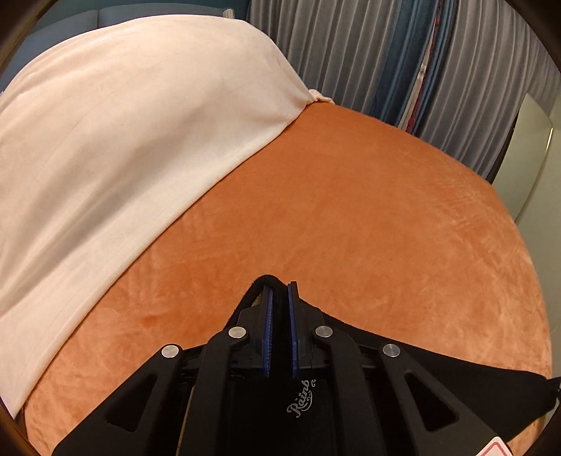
Input: What is the distance between the camera and the spot at (151, 363), in mm? Answer in JSON.
Output: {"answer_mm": 56}
Input: What is the distance between the camera and the spot at (409, 189), in mm? Answer in JSON.
Output: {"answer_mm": 518}
Input: What is the distance between the camera and the spot at (437, 367), in mm? Answer in JSON.
Output: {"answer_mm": 164}
Input: What is the distance between the camera and the spot at (308, 351), in mm? Answer in JSON.
Output: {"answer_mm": 71}
Input: What is the distance between the camera and the spot at (450, 247), in mm? Answer in JSON.
Output: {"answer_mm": 381}
Input: What is the distance between the camera and the spot at (263, 336), in mm? Answer in JSON.
Output: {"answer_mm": 78}
